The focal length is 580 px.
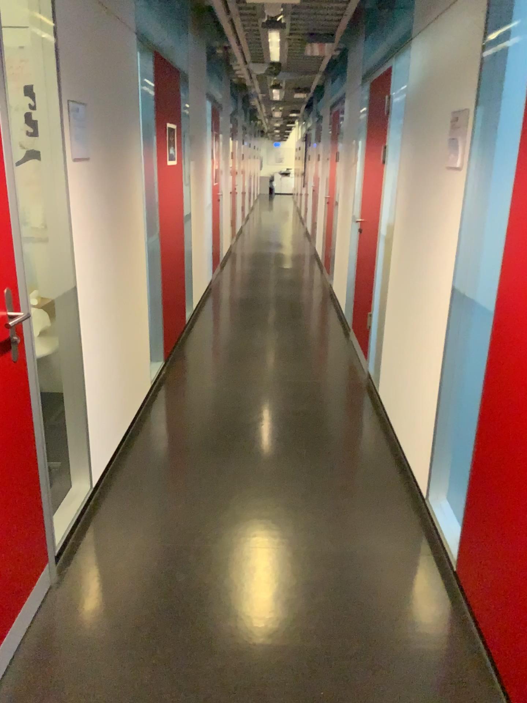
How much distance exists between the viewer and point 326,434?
3.35m

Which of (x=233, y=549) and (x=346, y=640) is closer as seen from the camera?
(x=346, y=640)

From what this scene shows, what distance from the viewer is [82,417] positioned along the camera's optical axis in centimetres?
256

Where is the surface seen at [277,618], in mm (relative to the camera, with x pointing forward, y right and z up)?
(1999, 51, -945)

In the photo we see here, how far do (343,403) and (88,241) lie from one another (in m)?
1.91

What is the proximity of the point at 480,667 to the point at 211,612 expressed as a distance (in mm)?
884

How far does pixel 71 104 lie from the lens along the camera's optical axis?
2.25m

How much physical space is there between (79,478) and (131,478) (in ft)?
0.92

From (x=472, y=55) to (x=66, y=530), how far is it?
244 cm

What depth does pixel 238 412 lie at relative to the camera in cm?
362

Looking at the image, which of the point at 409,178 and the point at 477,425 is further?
the point at 409,178

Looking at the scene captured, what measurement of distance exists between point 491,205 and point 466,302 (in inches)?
15.3

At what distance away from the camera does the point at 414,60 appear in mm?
3014

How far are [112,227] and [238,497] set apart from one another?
4.63 ft

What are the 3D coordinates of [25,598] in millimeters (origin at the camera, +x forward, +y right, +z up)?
(1824, -748, -801)

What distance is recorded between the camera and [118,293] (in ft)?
9.61

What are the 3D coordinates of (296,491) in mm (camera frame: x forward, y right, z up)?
(2760, 162, -703)

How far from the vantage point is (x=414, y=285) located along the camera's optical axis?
3.00 metres

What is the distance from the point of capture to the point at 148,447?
10.3 ft

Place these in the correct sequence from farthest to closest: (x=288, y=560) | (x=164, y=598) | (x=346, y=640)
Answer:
(x=288, y=560) → (x=164, y=598) → (x=346, y=640)

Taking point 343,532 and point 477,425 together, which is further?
point 343,532

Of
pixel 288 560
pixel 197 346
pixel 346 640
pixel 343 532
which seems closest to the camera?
pixel 346 640

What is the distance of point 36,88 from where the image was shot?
73.1 inches
